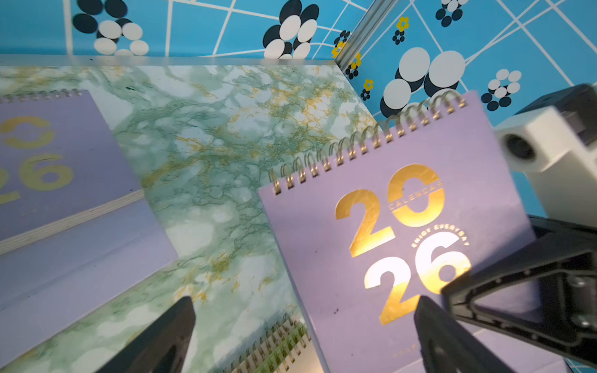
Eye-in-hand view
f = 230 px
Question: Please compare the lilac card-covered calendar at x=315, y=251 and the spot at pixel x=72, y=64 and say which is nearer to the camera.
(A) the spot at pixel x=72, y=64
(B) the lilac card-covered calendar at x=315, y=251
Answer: B

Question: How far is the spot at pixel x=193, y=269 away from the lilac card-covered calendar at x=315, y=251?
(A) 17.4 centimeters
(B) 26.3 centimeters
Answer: A

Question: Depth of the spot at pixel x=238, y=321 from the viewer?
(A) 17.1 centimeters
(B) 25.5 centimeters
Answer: B

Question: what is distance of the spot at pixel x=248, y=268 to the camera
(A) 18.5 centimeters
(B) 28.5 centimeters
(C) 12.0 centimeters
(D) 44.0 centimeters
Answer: B

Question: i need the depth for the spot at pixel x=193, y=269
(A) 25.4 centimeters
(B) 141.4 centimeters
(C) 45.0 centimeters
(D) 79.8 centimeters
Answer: A

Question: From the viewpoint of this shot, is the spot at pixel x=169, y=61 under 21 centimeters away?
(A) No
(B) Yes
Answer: A

